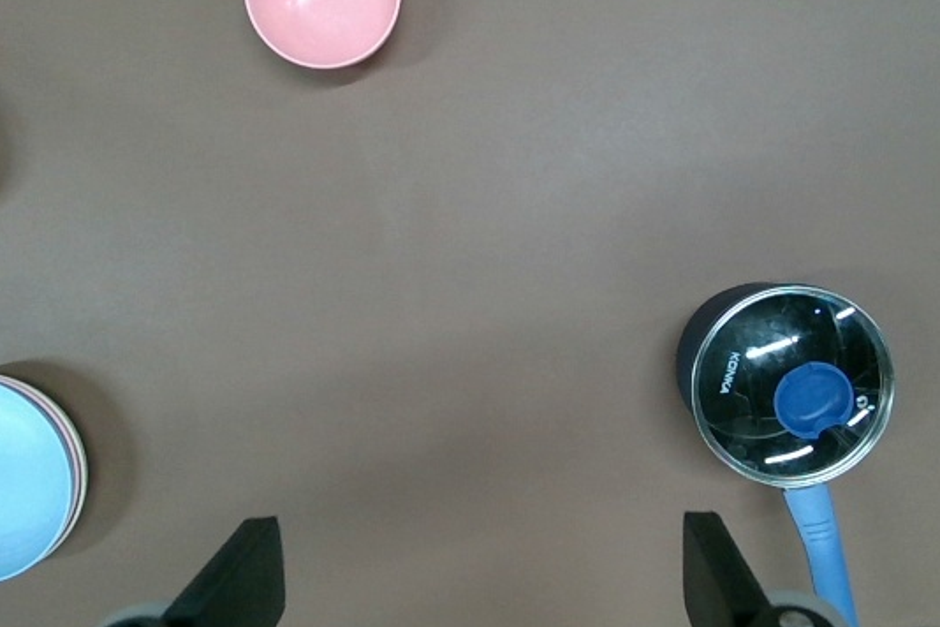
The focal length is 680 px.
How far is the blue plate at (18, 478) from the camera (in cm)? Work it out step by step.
Actual span ≈ 16.6 cm
Edge pixels: (18, 393), (18, 573)
Apparent span = 573 - 393 = 180 px
Depth = focal length * actual span / apparent span = 680 * 16.6 / 180 = 62.7 cm
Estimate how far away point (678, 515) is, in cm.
65.7
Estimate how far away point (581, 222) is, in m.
0.64
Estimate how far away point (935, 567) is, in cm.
66.0
